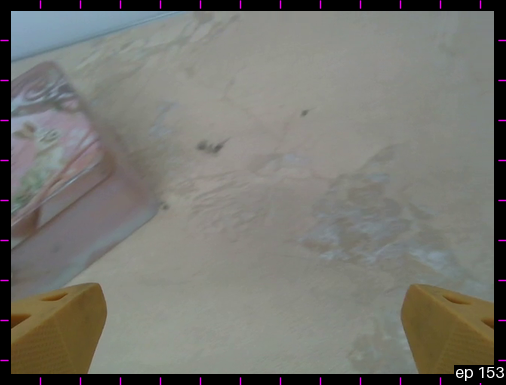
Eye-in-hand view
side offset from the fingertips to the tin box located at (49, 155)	left: 15.3 centimeters
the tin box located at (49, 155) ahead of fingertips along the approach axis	13.8 centimeters
